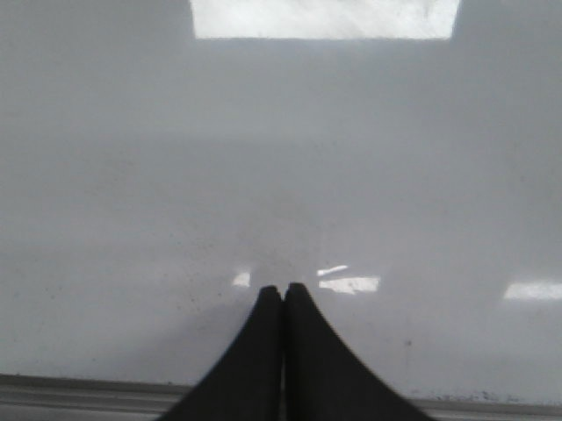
- Estimate how far from the lens the ledge at (89, 389) is. Reply in plain English.
- Approximately 5.4 inches.
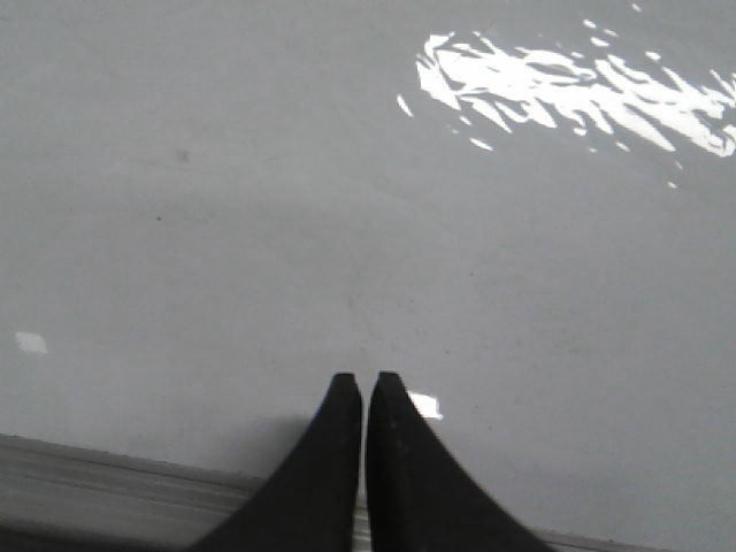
- Estimate how far from the lens the board at (346, 207) is. Reply in plain English.
- Approximately 6.2 inches.
